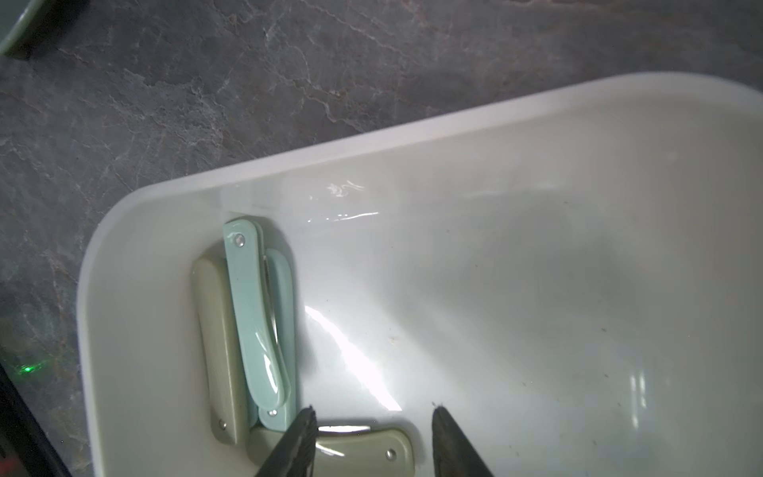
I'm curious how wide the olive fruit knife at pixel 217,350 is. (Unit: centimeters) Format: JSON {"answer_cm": 2.1}
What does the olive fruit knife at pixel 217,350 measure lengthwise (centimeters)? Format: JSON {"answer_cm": 10.0}
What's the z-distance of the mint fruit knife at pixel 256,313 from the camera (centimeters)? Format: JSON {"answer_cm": 14.2}
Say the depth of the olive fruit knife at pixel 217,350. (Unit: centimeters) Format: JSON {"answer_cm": 14.8}
